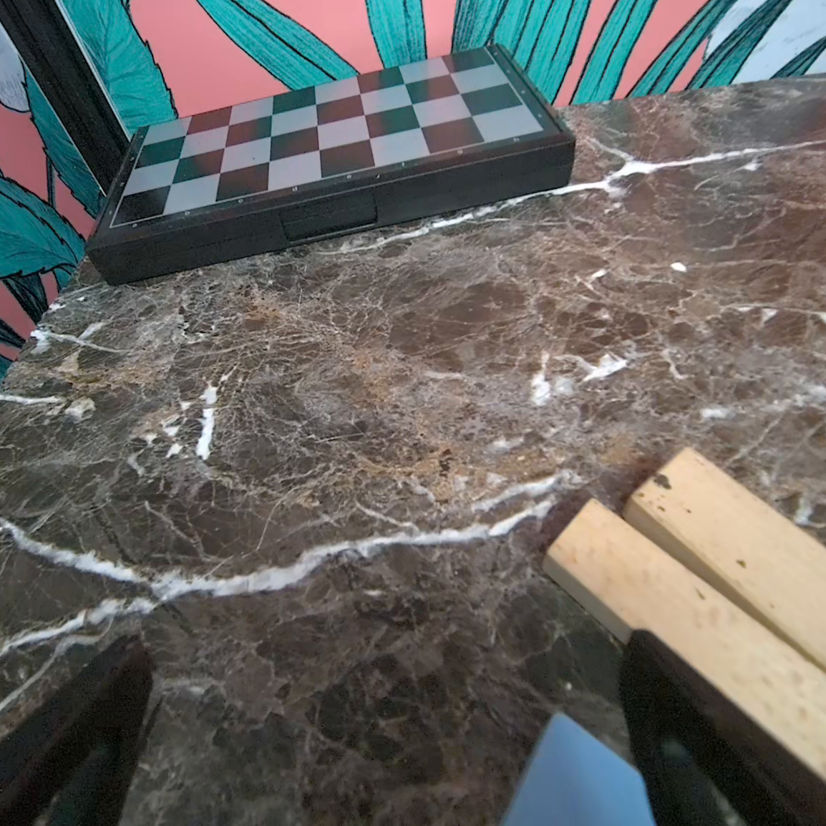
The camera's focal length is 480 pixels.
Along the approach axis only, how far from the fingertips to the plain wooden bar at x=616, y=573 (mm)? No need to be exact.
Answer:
About 40 millimeters.
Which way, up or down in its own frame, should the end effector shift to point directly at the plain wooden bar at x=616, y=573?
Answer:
Down.
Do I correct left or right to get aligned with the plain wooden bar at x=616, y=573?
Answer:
Right.
